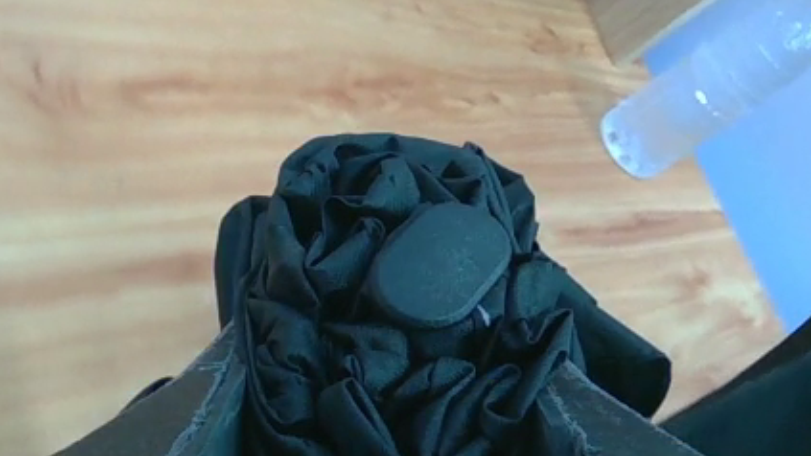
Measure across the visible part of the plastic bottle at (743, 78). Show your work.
Actual size ≈ 5.7 cm
Edge pixels: (715, 38), (760, 102)
Size in the image = √((760 - 715)² + (102 - 38)²) = 78 px
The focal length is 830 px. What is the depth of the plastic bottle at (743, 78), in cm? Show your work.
Depth = focal length × actual size / size in the image = 830 × 5.7 / 78 = 60.7 cm
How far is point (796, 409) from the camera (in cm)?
26.4
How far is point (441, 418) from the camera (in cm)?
10.8
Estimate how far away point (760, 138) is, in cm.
77.7
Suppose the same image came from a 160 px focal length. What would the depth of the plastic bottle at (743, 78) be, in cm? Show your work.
Depth = focal length × actual size / size in the image = 160 × 5.7 / 78 = 11.7 cm
